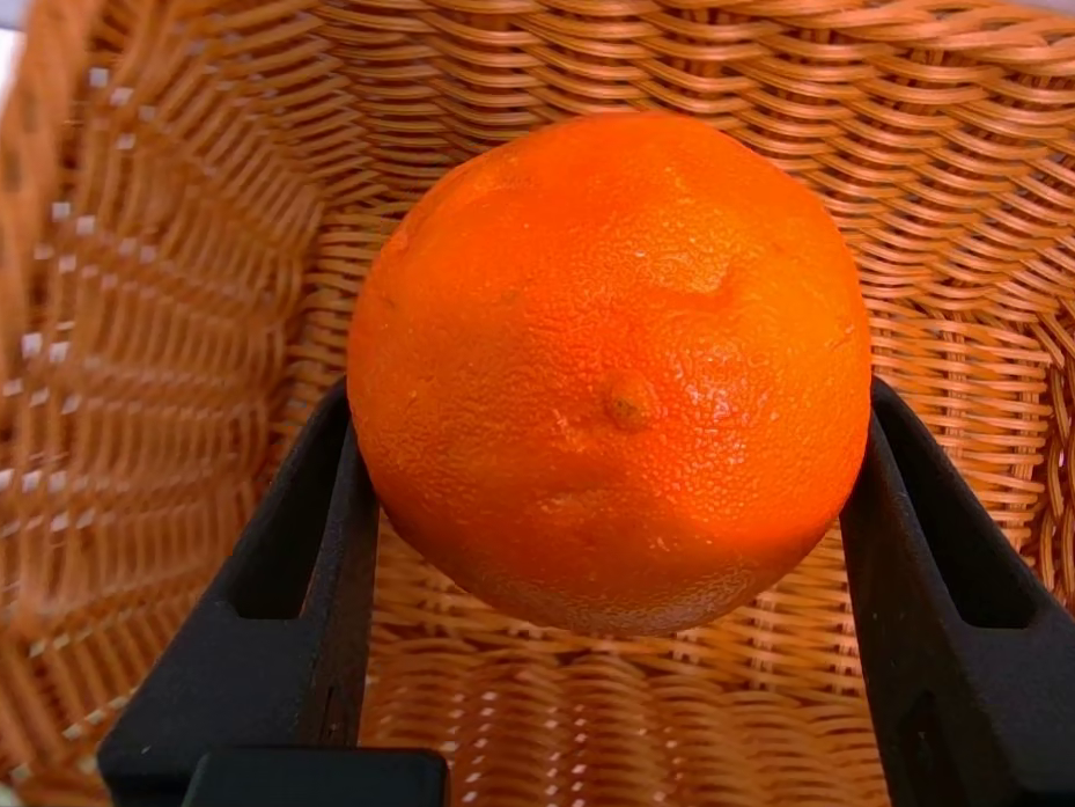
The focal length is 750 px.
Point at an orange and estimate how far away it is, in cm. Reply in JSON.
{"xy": [608, 337], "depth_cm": 8.0}
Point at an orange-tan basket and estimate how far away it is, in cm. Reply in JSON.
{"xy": [1030, 146], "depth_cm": 17.0}
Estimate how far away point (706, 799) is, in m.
0.17
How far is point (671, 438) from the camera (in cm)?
8.0
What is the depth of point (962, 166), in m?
0.17
